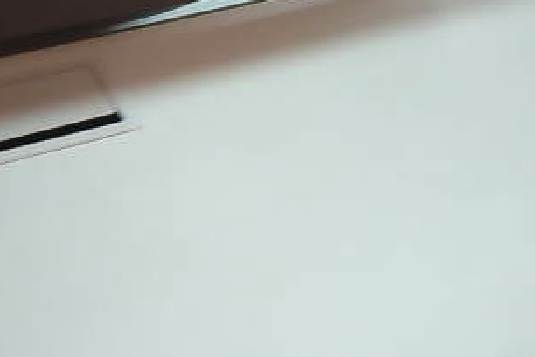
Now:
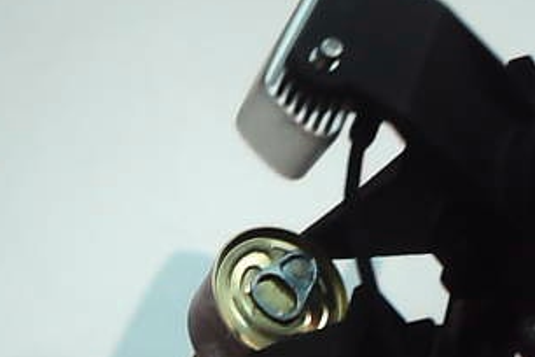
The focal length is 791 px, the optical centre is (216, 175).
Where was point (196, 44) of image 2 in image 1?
[240, 183]
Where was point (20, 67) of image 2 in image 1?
[87, 214]
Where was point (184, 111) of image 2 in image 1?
[232, 240]
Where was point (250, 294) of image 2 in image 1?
moved
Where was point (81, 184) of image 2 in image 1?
[145, 310]
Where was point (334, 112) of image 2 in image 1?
moved
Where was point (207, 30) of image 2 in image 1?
[248, 171]
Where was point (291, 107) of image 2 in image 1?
moved
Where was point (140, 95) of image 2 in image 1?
[193, 230]
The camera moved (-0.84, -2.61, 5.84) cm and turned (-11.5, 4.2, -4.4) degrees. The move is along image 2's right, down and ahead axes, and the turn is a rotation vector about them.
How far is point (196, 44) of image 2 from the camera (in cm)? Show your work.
Same point in image 1: (240, 183)
Lens distortion: small
Without the rotation = (240, 183) rotated by (11.5, -4.2, 4.4) degrees = (187, 22)
Parallax in y = 22 − 44 = -22 px
Pixels from centre = 22 − 175 = -153 px
Depth = (focal length × move down − pixels from centre × move ahead) / parallax = (791 × (-2.61) − (-153) × 5.84) / (-22) = (-2064.51 − (-893.52)) / (-22) = -1170.99 / (-22) = 53.2 cm
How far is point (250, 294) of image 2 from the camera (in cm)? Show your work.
Same point in image 1: it moved, so can't triangulate
Depth ≈ 29.7 cm
